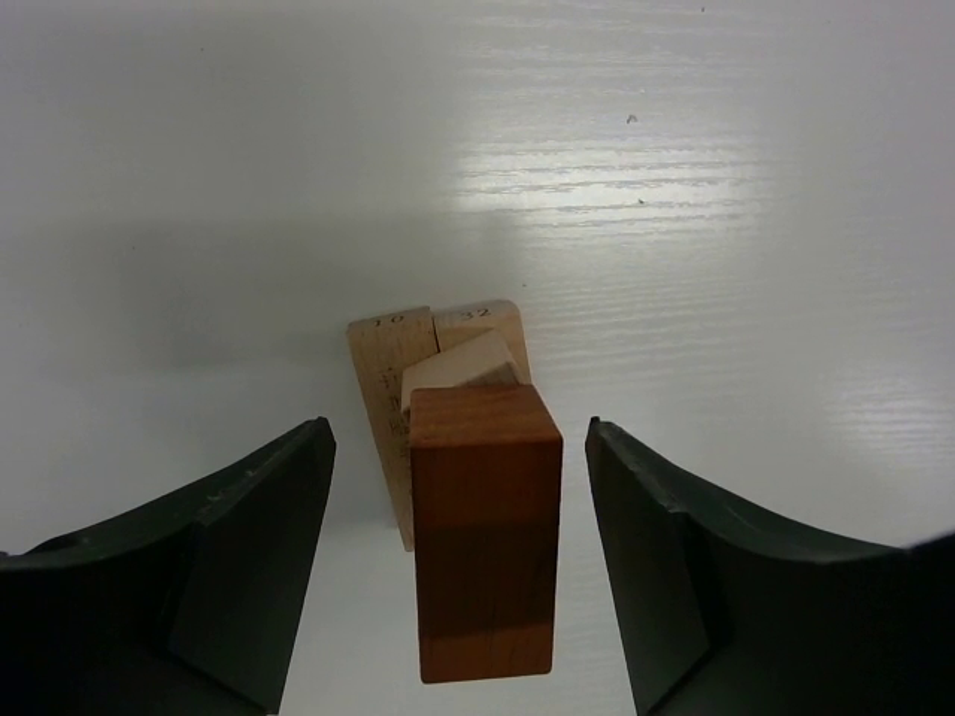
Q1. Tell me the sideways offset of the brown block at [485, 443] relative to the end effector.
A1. For the brown block at [485, 443]: 0.7 cm right.

